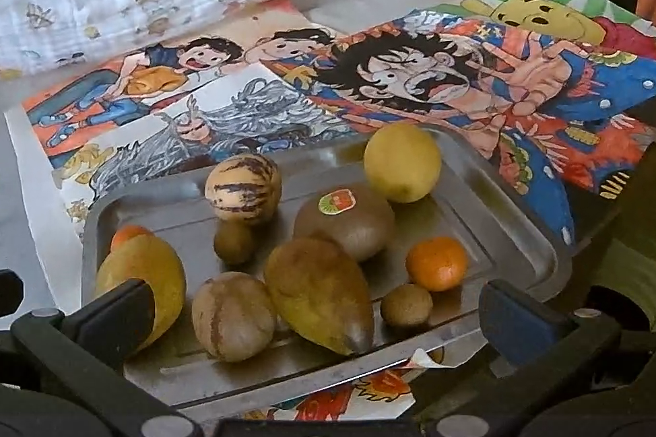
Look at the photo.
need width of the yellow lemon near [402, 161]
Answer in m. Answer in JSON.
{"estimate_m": 0.056}
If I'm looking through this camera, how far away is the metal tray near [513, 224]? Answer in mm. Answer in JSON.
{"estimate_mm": 333}
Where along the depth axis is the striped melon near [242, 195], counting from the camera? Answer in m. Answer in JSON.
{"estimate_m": 0.333}
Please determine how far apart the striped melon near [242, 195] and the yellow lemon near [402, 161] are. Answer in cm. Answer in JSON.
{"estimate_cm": 11.3}
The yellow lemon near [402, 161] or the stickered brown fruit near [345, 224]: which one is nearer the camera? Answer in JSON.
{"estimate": "stickered brown fruit"}
